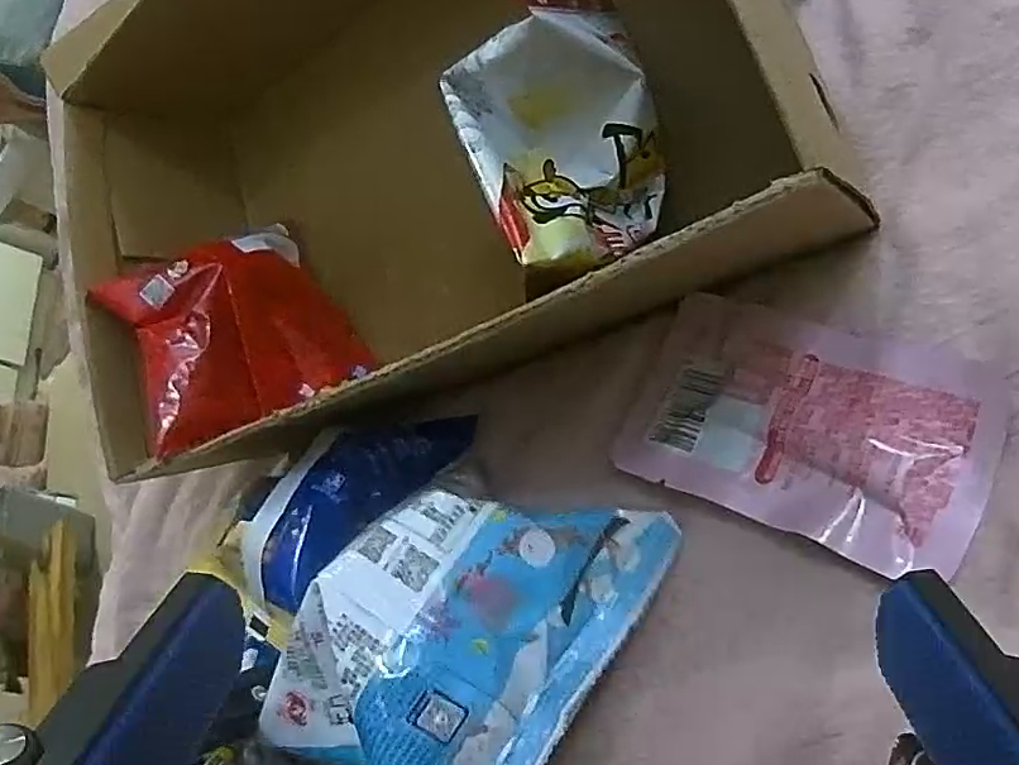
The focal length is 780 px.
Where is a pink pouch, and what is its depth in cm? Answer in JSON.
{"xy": [813, 448], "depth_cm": 20.1}
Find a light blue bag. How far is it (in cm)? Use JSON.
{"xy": [465, 656], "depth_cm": 17.8}
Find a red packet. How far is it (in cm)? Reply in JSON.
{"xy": [238, 340], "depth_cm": 28.1}
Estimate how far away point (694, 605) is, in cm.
20.9
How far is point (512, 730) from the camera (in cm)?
17.6
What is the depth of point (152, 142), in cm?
33.4
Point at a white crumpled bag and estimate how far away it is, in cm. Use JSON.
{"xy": [560, 138], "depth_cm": 21.2}
